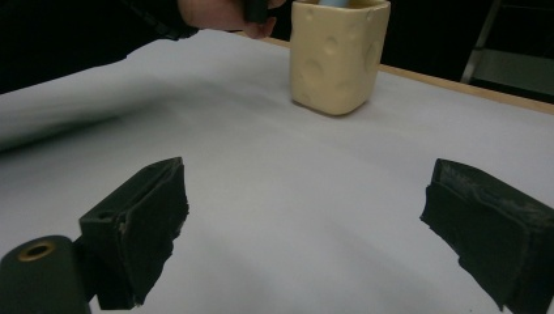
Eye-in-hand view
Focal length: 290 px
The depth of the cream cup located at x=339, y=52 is 28 centimeters.
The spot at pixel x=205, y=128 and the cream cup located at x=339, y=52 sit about 16 centimeters from each other.
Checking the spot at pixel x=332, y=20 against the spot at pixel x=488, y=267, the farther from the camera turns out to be the spot at pixel x=332, y=20.
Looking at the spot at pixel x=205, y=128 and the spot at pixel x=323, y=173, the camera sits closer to the spot at pixel x=323, y=173.
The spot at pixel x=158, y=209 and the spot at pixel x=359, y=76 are 27 centimeters apart.
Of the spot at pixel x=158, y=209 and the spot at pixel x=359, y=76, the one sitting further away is the spot at pixel x=359, y=76.
